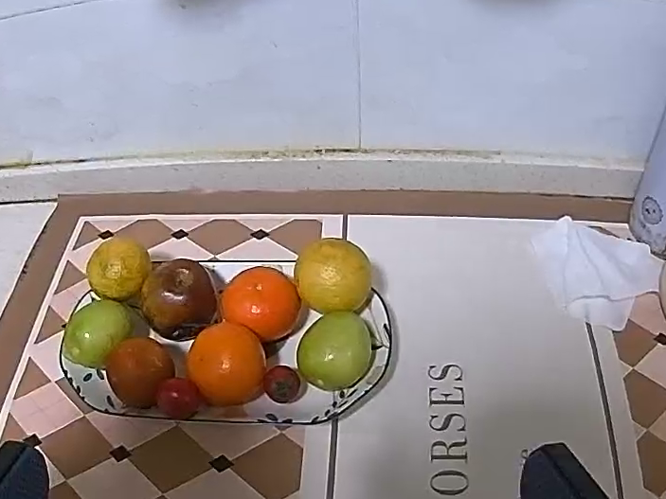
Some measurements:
<question>Tracing a straight line with your finger from the green fruit located at (x=335, y=354) toward the white tissue located at (x=594, y=273), do you move right or left?</question>
<answer>right</answer>
<question>Reading the photo as a north-up map, which of the green fruit located at (x=335, y=354) or the white tissue located at (x=594, y=273) would you reach first when walking in from its northern edge?</question>
<answer>the white tissue</answer>
<question>If the photo is flipped horizontally, on which side of the green fruit located at (x=335, y=354) would the white tissue located at (x=594, y=273) appear: left or right?</question>
<answer>left</answer>
<question>If the picture loses rows of pixels from its bottom, does the white tissue located at (x=594, y=273) outlast the green fruit located at (x=335, y=354)?</question>
<answer>yes</answer>
